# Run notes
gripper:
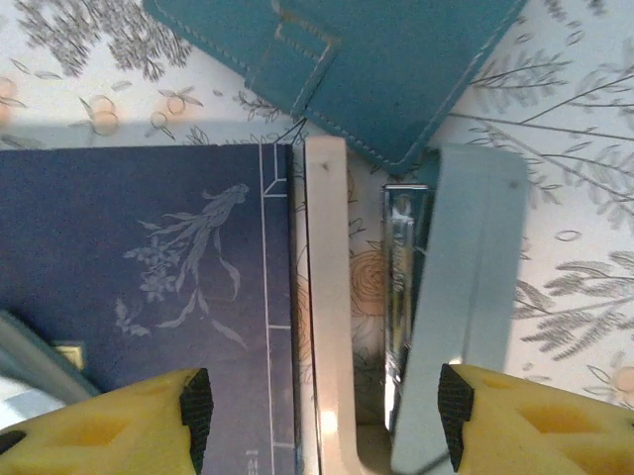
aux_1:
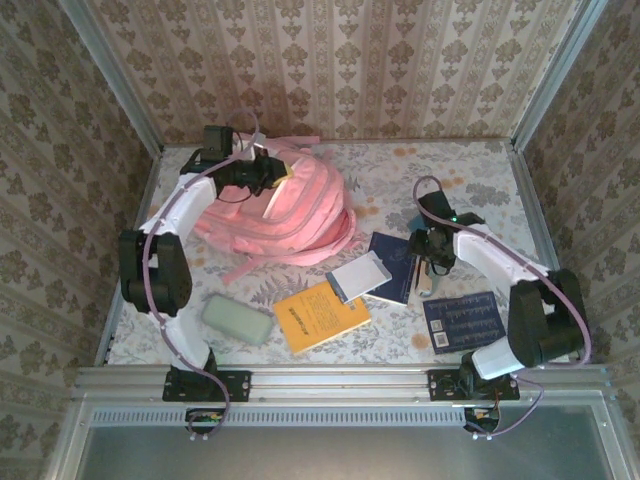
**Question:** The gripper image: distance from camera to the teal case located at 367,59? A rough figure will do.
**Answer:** 5 inches

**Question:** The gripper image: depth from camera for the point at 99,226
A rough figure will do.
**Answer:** 6 inches

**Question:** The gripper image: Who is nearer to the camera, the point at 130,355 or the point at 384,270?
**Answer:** the point at 384,270

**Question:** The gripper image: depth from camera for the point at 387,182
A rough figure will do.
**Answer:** 6 inches

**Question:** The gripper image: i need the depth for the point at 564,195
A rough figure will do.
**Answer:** 5 inches

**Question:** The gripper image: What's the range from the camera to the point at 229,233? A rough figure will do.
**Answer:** 6 inches

